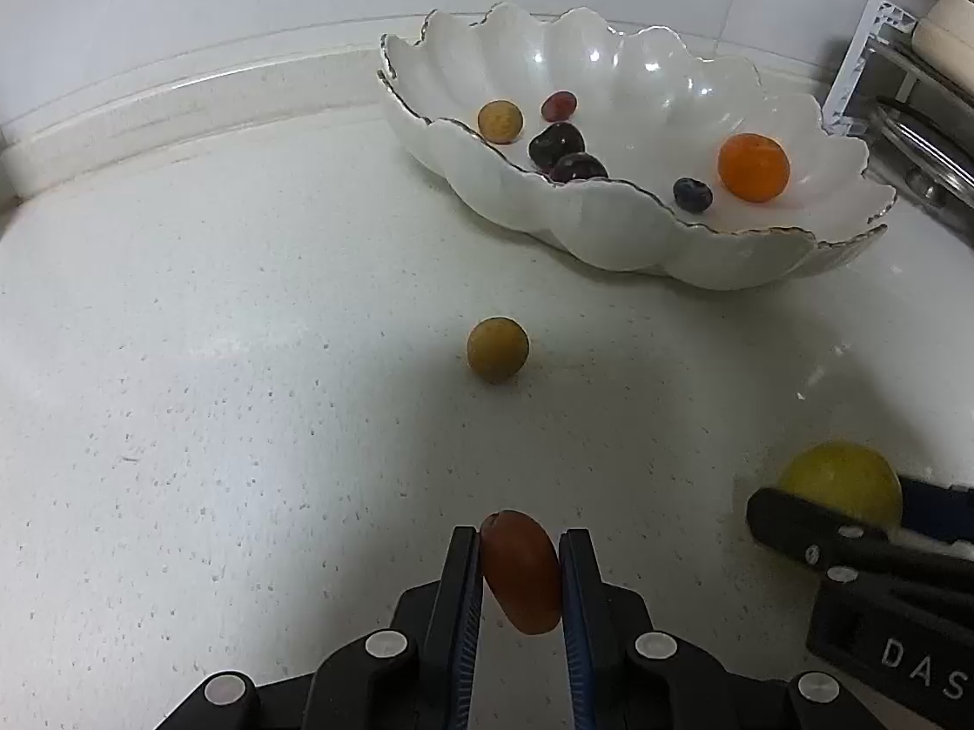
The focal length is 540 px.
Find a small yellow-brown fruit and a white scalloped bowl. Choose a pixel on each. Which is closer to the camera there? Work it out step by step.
Small yellow-brown fruit: pixel (499, 345), depth ~ 18.3 cm
White scalloped bowl: pixel (658, 110), depth ~ 32.7 cm
Depths: 18.3 < 32.7
Closer: small yellow-brown fruit
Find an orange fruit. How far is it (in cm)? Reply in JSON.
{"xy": [755, 168], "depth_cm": 26.7}
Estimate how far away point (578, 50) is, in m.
0.315
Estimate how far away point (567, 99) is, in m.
0.305
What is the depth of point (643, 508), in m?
0.171
